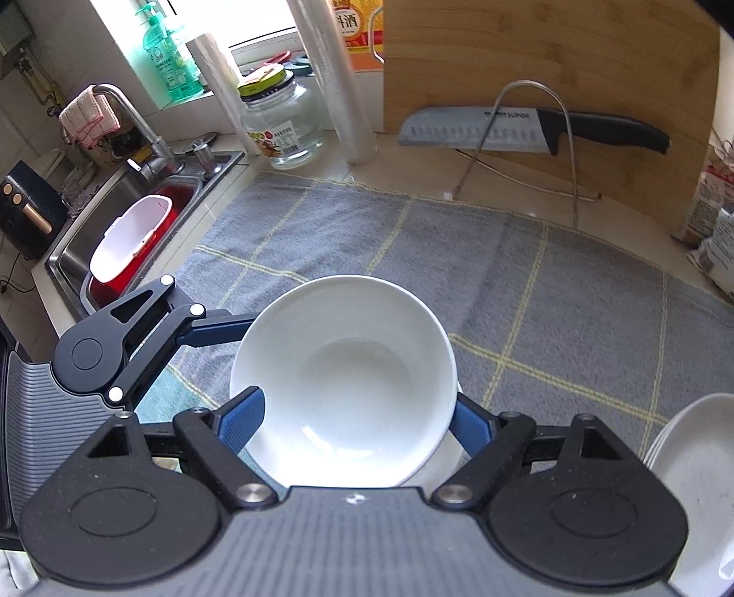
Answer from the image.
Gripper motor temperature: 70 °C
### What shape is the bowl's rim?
Round

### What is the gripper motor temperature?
70 °C

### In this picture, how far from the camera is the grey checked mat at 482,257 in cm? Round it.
31

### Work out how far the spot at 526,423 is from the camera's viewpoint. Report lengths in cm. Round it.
9

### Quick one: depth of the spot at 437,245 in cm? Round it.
33

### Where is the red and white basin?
The red and white basin is in the metal sink.

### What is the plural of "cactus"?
Cacti or cactuses

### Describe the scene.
A gripper holds a white bowl above a kitchen counter covered with a grey cloth with yellow lines. A knife with a black handle lies in front of a wooden board at the back, near a glass jar with a green lid. A sink is on the left, and more white dishes are on the right.

